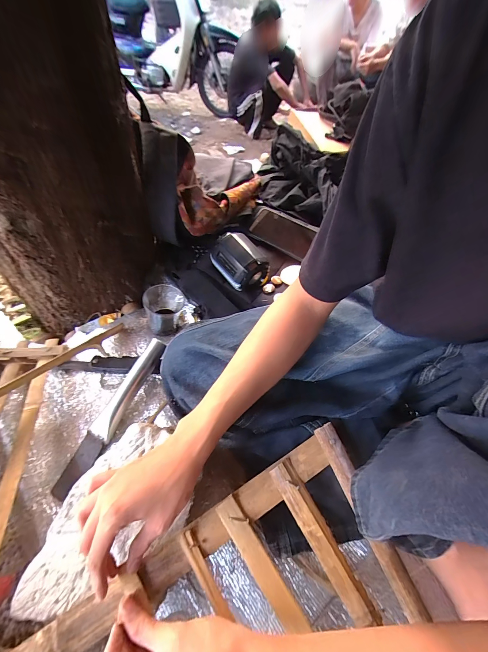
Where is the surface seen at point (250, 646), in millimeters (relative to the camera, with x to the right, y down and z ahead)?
(6, 268, 230)

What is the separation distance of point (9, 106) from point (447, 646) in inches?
24.54

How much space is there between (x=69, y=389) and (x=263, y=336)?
1.225ft

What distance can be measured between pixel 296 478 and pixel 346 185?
328mm

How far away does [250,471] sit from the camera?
1.424ft

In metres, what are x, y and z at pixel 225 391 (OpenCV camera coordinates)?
(-0.022, 0.077, 0.321)

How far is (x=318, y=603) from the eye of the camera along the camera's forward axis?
0.353m

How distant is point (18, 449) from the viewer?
38.6 cm

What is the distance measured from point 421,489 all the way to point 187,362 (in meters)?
0.283

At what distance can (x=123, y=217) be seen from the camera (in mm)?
461

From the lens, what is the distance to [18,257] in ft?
1.334

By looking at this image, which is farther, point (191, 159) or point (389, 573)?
point (191, 159)

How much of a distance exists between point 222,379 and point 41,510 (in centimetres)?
33.7

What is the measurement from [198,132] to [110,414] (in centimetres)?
265.5

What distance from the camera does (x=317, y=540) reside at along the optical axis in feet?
1.024

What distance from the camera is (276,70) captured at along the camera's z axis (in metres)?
1.897

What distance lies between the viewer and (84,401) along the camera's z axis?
18.62 inches

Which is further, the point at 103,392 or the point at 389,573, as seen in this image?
the point at 103,392

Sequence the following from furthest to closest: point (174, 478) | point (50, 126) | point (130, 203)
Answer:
point (130, 203) → point (50, 126) → point (174, 478)

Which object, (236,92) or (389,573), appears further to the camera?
(236,92)

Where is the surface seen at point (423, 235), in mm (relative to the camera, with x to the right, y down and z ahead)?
(151, -76, 231)

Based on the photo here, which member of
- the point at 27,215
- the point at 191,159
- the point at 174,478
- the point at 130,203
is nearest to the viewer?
the point at 174,478

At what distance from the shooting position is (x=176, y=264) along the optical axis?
635 millimetres
